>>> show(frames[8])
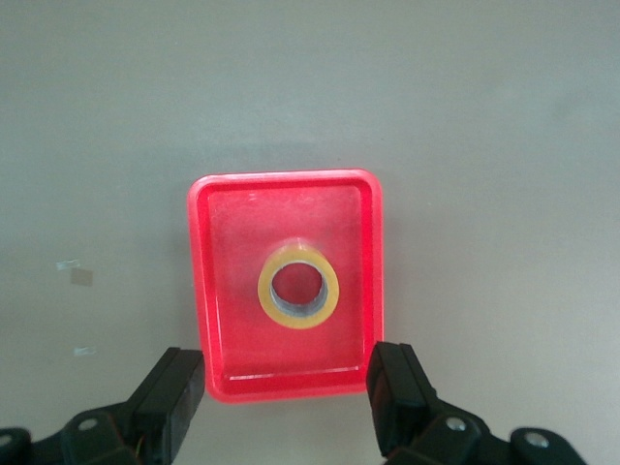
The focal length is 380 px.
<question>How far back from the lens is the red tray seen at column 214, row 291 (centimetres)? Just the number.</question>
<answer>54.3</answer>
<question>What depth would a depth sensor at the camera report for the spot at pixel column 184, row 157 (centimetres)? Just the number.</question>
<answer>51.6</answer>
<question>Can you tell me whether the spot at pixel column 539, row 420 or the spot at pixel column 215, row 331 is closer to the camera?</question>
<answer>spot at pixel column 215, row 331</answer>
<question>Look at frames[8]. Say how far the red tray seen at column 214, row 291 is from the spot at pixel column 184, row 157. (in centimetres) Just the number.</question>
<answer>19.4</answer>
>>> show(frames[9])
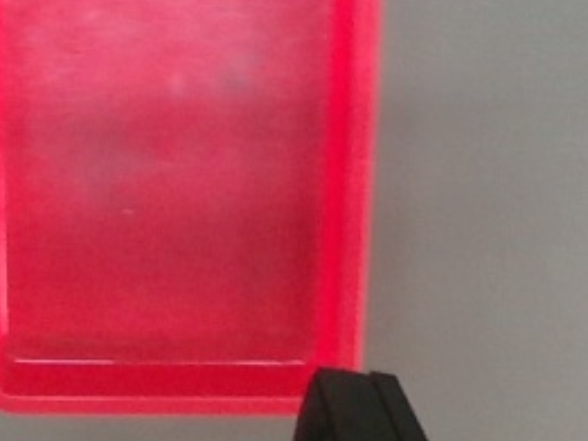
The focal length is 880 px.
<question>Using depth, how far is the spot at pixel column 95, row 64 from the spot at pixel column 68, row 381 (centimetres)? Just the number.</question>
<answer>21.8</answer>
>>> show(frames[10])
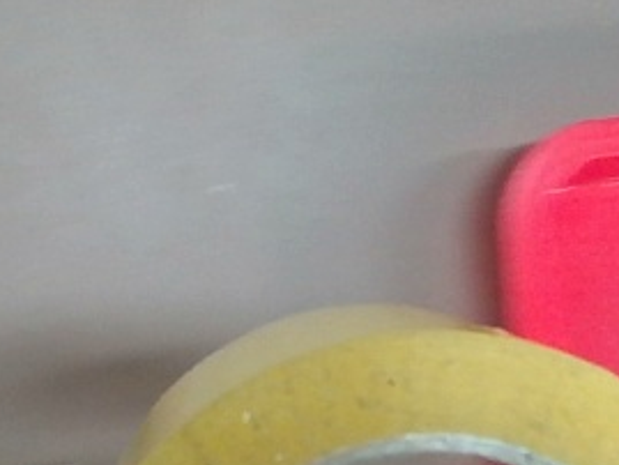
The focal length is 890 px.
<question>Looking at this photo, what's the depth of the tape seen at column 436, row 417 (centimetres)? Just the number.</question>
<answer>12.2</answer>
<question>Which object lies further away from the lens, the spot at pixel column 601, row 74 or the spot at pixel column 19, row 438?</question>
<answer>spot at pixel column 601, row 74</answer>
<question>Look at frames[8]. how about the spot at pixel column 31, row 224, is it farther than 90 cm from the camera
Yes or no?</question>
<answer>no</answer>
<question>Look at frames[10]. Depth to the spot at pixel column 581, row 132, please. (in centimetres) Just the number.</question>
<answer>33.9</answer>
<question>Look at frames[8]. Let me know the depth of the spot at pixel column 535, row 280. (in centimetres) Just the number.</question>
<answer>58.9</answer>
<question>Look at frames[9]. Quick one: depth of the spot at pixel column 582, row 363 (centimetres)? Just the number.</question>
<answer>66.6</answer>
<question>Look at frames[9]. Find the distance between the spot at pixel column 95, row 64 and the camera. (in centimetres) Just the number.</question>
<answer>54.9</answer>
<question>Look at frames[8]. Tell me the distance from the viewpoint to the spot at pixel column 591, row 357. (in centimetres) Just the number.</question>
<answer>62.0</answer>
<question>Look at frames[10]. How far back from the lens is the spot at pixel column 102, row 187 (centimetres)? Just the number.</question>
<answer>32.7</answer>
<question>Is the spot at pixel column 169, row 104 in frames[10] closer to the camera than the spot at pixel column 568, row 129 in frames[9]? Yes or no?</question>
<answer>yes</answer>
